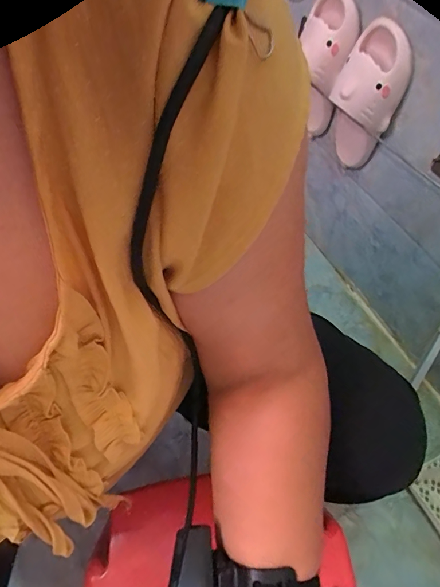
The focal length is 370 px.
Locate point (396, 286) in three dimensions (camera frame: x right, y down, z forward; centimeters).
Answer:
(38.1, -1.4, 80.3)

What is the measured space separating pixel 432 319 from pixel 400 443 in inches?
19.69

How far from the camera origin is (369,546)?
66.8cm

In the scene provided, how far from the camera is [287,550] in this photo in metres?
0.25

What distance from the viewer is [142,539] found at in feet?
1.48

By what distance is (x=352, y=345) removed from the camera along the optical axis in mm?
378

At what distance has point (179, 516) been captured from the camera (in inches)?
18.34

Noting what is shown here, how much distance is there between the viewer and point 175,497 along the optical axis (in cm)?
47.5

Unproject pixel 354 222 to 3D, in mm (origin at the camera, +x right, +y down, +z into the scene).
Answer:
(307, -161, 847)

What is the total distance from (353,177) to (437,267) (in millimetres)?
255

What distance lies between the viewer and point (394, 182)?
679 millimetres

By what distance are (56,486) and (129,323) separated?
10.8 centimetres

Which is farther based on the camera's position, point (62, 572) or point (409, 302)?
point (409, 302)

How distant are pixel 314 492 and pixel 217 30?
27.8cm

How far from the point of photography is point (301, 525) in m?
0.25

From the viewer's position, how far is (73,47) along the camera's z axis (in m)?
0.12

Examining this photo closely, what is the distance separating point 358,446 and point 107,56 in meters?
0.38

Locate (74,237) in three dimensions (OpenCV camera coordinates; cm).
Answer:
(-5.9, -2.3, 15.2)

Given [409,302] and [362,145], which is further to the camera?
[409,302]

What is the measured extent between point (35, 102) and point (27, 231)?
0.158ft

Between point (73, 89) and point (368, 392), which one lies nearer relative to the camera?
point (73, 89)

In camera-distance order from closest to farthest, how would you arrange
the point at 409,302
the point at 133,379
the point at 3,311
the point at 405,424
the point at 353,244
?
the point at 3,311 → the point at 133,379 → the point at 405,424 → the point at 409,302 → the point at 353,244

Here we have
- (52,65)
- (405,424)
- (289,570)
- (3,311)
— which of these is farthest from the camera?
(405,424)
